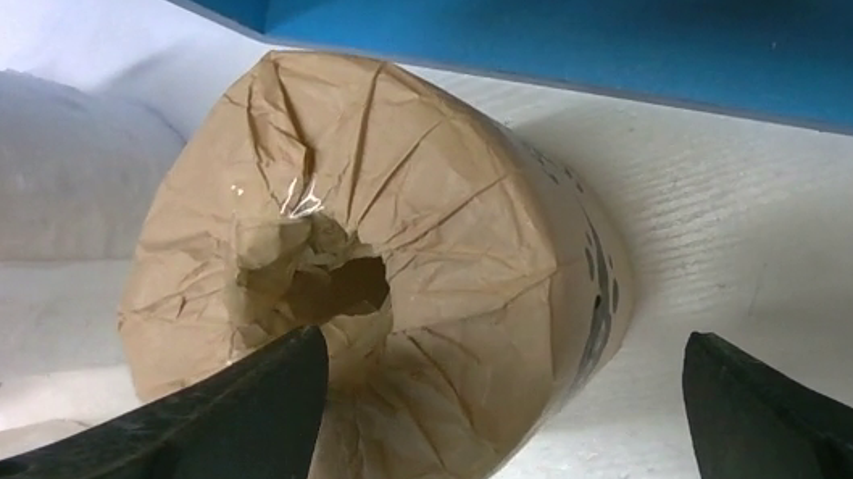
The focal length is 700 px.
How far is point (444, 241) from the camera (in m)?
0.137
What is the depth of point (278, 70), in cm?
14.4
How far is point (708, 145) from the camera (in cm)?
23.0
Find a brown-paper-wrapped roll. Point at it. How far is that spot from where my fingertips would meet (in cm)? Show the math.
Where the fingertips would meet: at (502, 343), depth ≈ 14.9 cm
Brown-paper-wrapped roll: at (358, 216), depth ≈ 14.1 cm
Ahead = object depth - fingertip depth = 14.1 - 14.9 = -0.8 cm
Right of the fingertips ≈ -2.9 cm
Down from the fingertips ≈ -2.6 cm
Total distance = sqrt(ahead^2 + right^2 + down^2) = sqrt((-0.8)^2 + (-2.9)^2 + (-2.6)^2) = 4.0 cm
